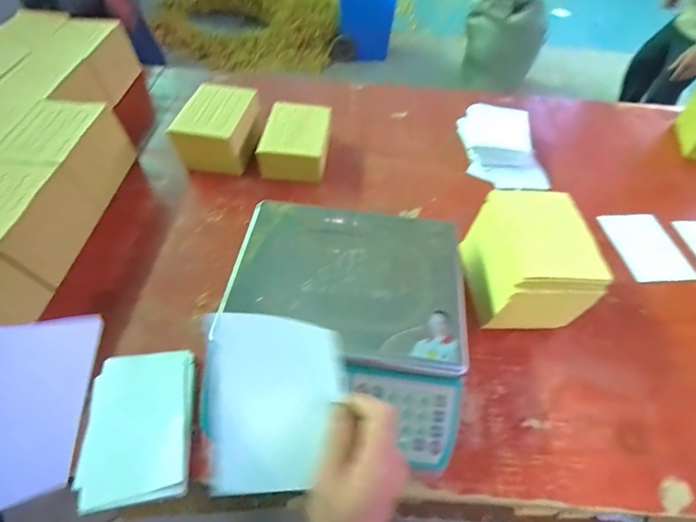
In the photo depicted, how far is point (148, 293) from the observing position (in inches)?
21.84

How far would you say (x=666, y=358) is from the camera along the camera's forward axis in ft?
1.731

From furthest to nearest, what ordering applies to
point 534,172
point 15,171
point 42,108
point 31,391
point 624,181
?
point 624,181
point 534,172
point 42,108
point 15,171
point 31,391

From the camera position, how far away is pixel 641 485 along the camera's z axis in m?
0.443

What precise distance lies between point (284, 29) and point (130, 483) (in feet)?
9.048

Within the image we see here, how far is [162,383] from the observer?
48.3cm

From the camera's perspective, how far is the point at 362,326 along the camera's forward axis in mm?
439

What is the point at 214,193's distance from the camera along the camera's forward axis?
693 mm

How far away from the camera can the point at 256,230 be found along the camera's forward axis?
0.519 metres

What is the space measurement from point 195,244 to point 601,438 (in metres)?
0.639

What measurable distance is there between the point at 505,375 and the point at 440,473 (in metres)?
0.162

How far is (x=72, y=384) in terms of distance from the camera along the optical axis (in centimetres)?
27.6

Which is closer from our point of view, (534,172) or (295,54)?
(534,172)

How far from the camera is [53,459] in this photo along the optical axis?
287 millimetres

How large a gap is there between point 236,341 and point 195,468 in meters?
0.224

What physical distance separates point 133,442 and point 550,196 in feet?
2.081

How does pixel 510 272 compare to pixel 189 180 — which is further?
pixel 189 180

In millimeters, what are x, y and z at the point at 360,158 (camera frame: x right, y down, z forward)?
(27, -216, 784)

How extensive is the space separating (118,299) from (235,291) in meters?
0.235

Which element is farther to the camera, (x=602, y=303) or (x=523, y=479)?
(x=602, y=303)

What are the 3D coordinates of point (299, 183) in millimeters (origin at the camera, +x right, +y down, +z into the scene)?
(-92, -148, 709)

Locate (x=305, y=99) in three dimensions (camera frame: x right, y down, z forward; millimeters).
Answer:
(-114, -429, 987)

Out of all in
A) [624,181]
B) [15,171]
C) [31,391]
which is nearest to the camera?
[31,391]
